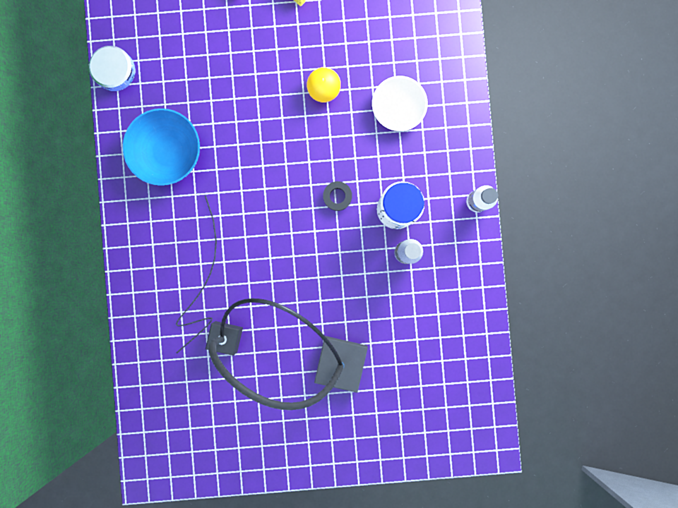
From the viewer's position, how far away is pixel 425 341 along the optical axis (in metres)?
1.303

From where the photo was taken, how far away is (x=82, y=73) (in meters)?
1.957

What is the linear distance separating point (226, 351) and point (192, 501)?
1.019 m

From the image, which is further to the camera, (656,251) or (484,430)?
(656,251)

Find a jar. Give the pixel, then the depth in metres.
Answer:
(400, 205), 1.163 metres

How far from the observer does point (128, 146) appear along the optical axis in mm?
1274

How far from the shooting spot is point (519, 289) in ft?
6.717

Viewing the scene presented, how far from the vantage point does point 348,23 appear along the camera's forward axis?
1.314 metres

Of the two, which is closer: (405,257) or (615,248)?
(405,257)

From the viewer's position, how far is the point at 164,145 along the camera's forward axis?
4.286 feet

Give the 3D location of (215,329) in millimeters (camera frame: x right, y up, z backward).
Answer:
(-243, -150, -1253)

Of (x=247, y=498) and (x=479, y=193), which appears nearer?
(x=479, y=193)

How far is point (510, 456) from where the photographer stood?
129.9 centimetres

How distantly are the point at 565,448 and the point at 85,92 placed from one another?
1885 millimetres

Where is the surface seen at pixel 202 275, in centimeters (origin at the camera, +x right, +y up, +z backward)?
(-28.1, -4.4, -130.6)

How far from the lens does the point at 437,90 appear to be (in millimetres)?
1312

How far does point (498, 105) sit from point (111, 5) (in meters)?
1.235

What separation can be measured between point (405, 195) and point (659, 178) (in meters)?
1.283
